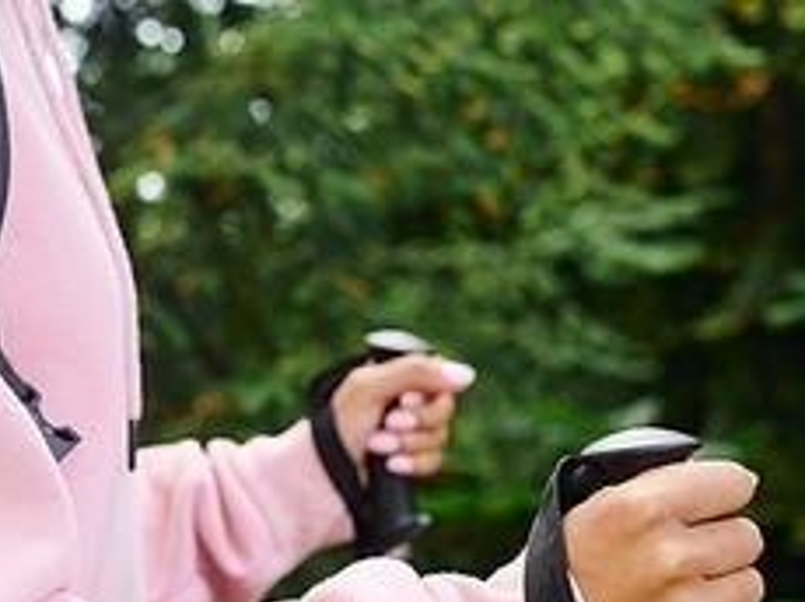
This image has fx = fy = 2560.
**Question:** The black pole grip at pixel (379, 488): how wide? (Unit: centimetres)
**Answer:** 4.0 cm.

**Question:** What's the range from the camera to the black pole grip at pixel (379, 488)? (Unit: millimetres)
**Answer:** 1631 mm.

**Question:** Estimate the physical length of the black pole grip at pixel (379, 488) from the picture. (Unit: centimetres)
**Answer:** 13.8 cm.

